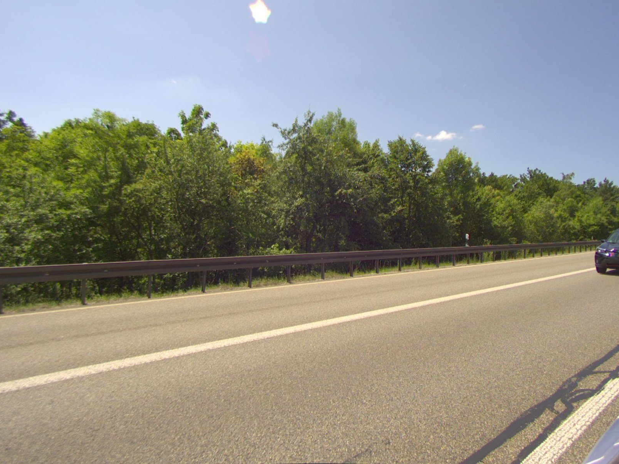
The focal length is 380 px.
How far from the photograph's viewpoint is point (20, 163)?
19816 mm

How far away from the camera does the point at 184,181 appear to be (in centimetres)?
1667

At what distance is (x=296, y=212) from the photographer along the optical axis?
2153 centimetres

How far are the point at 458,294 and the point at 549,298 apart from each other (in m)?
1.95

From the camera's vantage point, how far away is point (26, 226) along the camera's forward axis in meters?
14.4

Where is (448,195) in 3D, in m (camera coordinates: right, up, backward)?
(10.76, 2.72, -29.30)

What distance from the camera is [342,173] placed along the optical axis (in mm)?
19588

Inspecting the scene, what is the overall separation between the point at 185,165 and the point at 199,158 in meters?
0.90

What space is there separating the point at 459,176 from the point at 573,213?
122ft

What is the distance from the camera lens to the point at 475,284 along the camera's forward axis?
1053 cm

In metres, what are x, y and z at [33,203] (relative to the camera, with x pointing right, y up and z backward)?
(-10.37, 1.03, -14.78)

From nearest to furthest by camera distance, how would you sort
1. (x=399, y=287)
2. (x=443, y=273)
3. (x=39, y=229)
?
1. (x=399, y=287)
2. (x=443, y=273)
3. (x=39, y=229)

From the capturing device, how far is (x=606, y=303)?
308 inches

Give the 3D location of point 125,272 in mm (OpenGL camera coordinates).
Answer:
(-3950, -844, -8397)

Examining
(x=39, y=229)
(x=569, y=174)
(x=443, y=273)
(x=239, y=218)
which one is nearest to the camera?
(x=443, y=273)

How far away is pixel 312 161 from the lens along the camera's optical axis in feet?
77.7

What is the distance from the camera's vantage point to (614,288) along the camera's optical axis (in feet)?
32.8

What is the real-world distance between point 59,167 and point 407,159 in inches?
810

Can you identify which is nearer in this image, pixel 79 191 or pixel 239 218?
pixel 79 191

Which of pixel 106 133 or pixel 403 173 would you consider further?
pixel 403 173

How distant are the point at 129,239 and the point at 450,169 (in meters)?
23.9

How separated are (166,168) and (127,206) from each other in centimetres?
214
